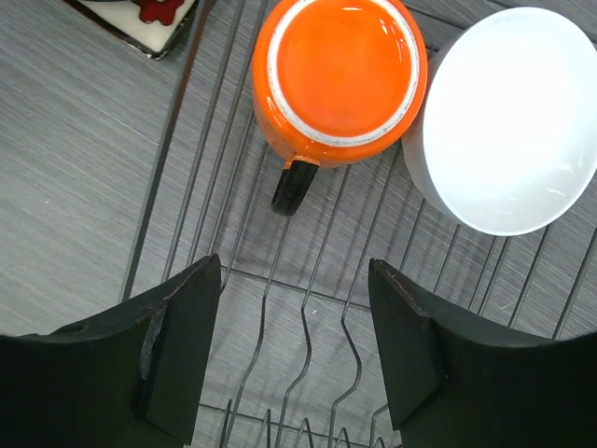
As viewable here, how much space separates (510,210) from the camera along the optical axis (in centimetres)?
20.0

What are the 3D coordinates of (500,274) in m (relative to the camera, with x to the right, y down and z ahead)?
(0.163, 0.042, 0.295)

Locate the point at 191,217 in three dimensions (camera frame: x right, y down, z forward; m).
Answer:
(-0.082, -0.004, 0.277)

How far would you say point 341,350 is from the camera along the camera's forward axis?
0.296m

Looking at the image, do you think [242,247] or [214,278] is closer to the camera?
[214,278]

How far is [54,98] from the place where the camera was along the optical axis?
26.0 centimetres

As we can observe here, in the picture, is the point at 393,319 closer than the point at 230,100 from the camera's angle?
Yes

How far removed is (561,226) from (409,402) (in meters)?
0.273

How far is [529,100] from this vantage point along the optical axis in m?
0.190

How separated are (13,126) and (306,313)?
0.256 metres

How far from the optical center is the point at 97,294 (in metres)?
0.280

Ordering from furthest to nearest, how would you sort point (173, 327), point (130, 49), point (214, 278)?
1. point (130, 49)
2. point (214, 278)
3. point (173, 327)

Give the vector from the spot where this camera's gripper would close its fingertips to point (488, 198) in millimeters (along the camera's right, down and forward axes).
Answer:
(104, -32, 46)

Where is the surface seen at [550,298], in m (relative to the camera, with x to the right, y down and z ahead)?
(0.208, 0.062, 0.300)

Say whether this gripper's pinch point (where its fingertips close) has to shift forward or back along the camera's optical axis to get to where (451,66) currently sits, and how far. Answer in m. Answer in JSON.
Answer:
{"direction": "forward", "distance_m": 0.028}

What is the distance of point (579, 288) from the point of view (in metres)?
0.301

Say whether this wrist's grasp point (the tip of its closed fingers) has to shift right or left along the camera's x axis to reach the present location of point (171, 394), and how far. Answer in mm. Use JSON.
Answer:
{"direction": "left", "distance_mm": 30}

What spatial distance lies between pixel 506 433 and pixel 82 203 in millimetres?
293

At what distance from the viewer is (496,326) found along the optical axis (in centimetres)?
8.0

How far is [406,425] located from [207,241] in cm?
21.1

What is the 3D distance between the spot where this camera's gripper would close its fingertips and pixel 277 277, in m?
0.139

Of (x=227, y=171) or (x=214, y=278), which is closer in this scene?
(x=214, y=278)

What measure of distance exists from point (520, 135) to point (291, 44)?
0.427 ft

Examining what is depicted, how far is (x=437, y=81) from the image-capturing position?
0.581ft

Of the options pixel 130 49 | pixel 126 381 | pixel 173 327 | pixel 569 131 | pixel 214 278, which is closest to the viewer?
pixel 126 381

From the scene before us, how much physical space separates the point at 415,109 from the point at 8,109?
0.915ft

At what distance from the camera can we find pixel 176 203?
0.274 meters
